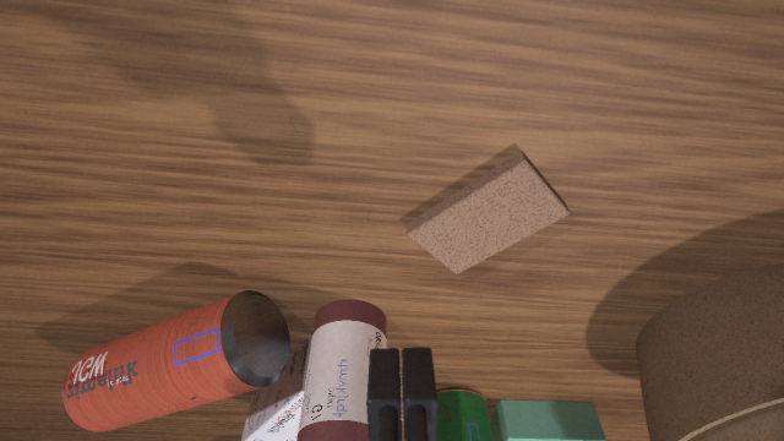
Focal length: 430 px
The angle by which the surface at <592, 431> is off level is 90°.
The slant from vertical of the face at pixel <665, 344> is 14°.
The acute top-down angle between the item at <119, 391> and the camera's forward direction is 62°.
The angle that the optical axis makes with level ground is 47°.
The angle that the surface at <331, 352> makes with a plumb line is 0°.
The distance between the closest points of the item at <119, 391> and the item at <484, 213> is 9.6 cm.
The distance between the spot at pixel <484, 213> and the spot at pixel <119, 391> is 22.0 cm.
